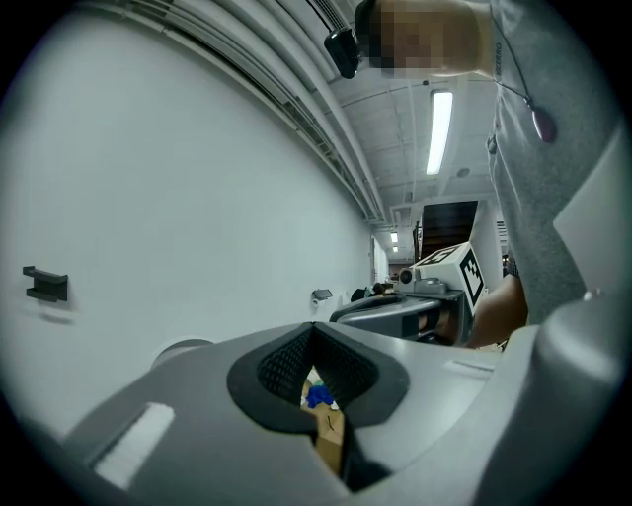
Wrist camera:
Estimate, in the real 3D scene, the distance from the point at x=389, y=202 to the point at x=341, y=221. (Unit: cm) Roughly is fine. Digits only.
160

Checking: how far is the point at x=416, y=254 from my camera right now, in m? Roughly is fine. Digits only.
4.01

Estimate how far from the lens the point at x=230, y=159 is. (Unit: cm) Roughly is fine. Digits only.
75

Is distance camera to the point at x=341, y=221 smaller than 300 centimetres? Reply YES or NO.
YES

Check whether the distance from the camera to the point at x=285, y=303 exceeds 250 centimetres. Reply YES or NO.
NO

